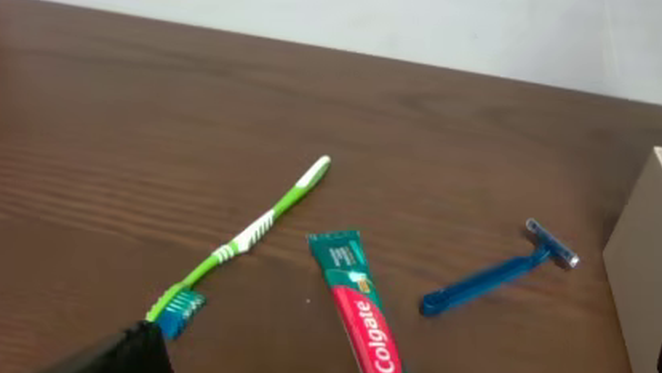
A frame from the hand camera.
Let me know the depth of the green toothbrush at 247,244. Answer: The depth is 0.335 meters.
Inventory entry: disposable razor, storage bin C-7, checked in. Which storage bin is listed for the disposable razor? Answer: The disposable razor is listed in storage bin C-7.
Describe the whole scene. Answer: A green and white toothbrush, a red and green tube of Colgate and a blue razor lie spread out on a dark brown wooden surface. A pale, box-like object stands at the right edge, and a dark gripper part shows at the lower left.
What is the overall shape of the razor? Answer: Roughly a T shape
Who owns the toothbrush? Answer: The photo can't show who owns the toothbrush.
